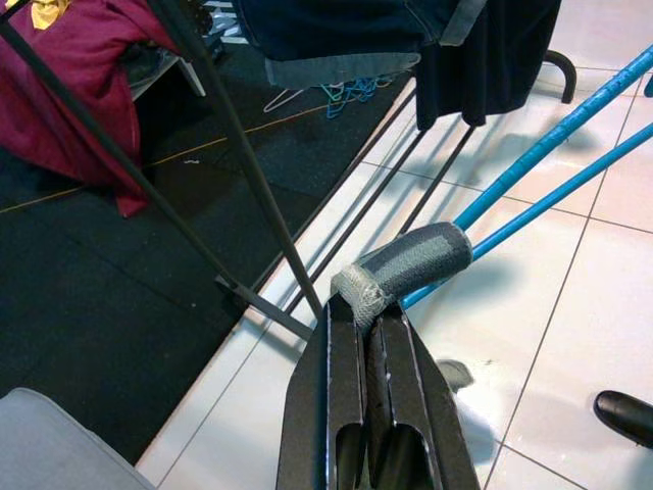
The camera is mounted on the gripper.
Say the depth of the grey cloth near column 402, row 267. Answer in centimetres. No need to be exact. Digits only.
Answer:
9
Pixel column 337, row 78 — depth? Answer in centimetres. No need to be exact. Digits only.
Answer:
54
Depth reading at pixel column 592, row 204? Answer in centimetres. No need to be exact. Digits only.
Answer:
97
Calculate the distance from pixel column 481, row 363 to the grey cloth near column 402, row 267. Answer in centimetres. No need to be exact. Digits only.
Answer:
83
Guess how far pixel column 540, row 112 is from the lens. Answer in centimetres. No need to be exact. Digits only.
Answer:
118
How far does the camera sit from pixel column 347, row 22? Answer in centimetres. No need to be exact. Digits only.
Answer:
49
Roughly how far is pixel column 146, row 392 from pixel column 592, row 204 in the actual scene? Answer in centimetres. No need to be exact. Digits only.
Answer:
115
